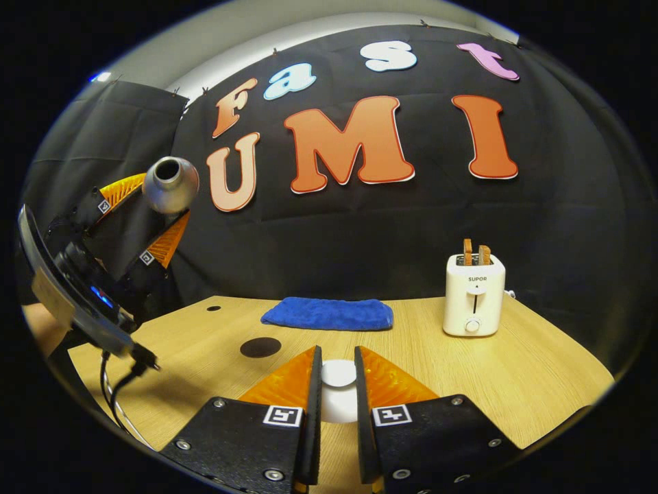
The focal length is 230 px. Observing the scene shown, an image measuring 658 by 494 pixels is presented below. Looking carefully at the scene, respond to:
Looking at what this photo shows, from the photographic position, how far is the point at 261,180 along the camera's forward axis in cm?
68.2

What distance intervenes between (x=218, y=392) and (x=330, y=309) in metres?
0.363

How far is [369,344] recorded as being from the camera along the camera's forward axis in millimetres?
390

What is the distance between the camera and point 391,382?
92 millimetres

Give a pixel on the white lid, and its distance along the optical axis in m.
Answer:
[338, 374], 0.113 m

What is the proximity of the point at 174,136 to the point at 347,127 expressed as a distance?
120.4cm

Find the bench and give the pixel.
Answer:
(511, 370)

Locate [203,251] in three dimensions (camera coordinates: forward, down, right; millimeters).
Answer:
(827, 18, -532)

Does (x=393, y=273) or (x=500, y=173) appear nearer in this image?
(x=500, y=173)

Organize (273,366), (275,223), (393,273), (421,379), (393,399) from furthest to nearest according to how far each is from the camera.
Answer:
1. (275,223)
2. (393,273)
3. (273,366)
4. (421,379)
5. (393,399)

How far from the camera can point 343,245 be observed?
62.1 cm

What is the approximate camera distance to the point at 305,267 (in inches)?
26.58

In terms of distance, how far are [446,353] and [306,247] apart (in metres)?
0.499

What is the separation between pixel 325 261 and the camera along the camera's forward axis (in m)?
0.649

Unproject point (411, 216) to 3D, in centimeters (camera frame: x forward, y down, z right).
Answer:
(53.5, -9.1, 21.3)

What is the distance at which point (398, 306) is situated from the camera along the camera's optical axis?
0.561 meters

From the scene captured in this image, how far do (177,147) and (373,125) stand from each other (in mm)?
1144

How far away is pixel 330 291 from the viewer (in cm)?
66.5

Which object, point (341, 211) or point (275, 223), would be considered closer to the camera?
point (341, 211)
